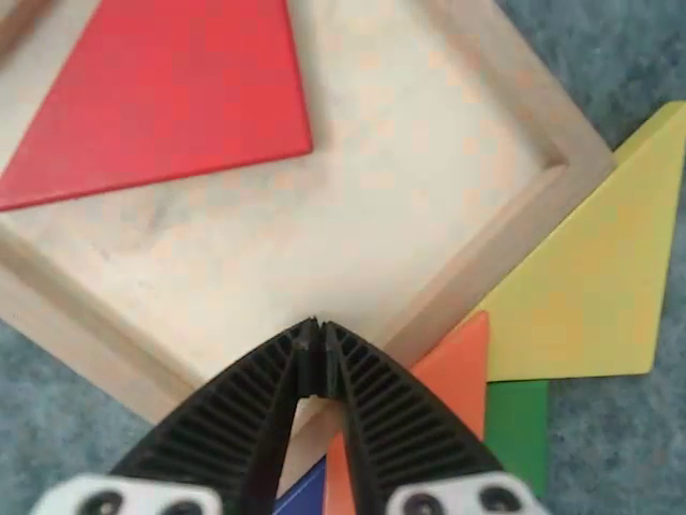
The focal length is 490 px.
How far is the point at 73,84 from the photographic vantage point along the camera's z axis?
10.6 centimetres

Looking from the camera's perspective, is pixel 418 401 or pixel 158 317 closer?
pixel 418 401

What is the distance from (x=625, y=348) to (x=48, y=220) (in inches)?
5.85

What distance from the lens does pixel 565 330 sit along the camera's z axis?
128 mm

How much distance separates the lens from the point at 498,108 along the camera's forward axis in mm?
118

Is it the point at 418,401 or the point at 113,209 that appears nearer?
the point at 418,401

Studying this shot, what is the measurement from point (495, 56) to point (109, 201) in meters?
0.095

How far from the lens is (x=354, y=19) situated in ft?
0.366

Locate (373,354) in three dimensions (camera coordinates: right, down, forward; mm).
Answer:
(8, 22, 104)

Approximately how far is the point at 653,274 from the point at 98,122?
14.0cm

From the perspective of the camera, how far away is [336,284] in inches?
4.92

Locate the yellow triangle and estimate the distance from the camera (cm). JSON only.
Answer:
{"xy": [584, 279], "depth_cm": 12.6}

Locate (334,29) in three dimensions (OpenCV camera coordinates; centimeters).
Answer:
(-0.1, -5.1, 11.2)

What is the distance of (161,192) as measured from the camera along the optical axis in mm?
115

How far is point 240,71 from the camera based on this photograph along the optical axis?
4.23 inches

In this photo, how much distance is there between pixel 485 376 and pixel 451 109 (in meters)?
0.066

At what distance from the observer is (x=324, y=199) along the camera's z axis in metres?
0.120
